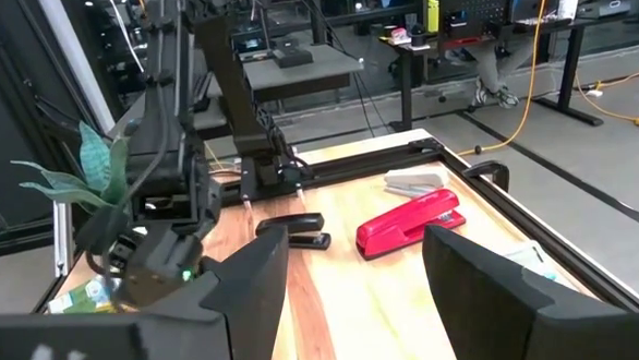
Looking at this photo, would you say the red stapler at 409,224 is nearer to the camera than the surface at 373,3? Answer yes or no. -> yes
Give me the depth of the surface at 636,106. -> approximately 2.80 m
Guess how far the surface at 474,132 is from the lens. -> approximately 2.81 m
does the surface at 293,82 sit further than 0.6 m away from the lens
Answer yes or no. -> yes
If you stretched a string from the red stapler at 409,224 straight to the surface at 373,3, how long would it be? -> approximately 3.45 m
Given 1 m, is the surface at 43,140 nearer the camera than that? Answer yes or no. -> yes
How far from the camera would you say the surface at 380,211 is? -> approximately 0.62 m
